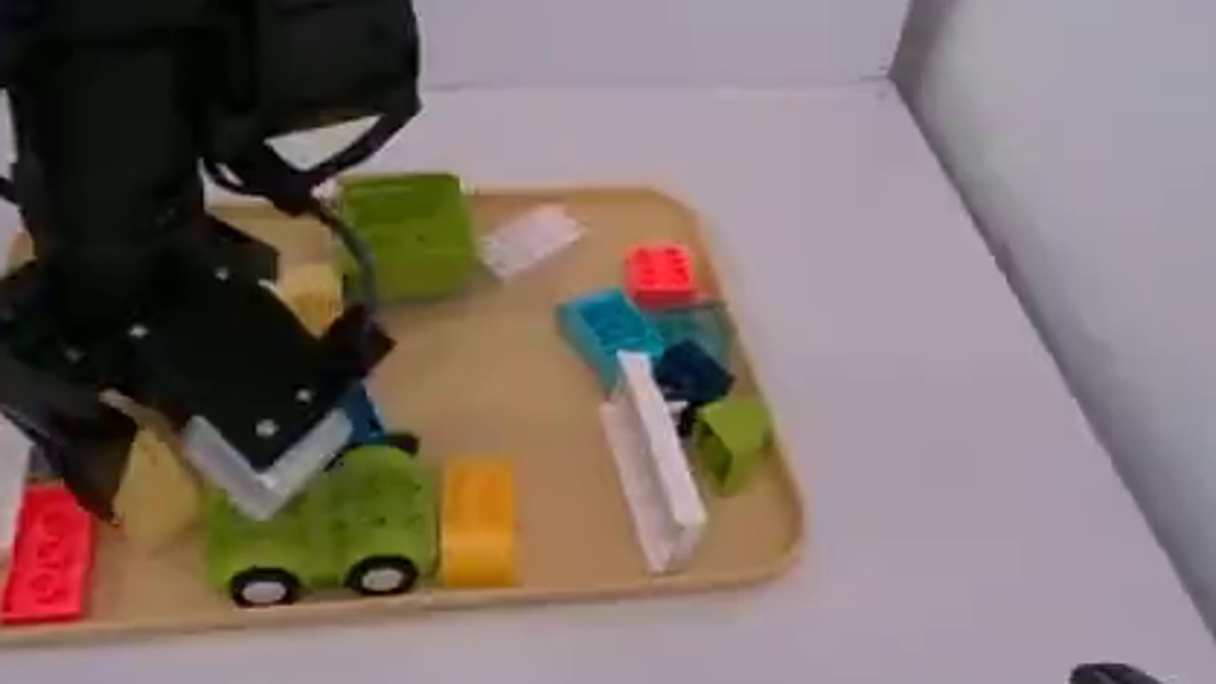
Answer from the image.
> In top-left-origin pixel coordinates, would checking whether the y of the green block at pixel (411, 222) exceeds the y of the yellow block at pixel (478, 484) return true?
no
> In OpenGL-style texture coordinates with v = 0 at the bottom of the image, which has the smaller v, the green block at pixel (411, 222) or the yellow block at pixel (478, 484)?
the yellow block
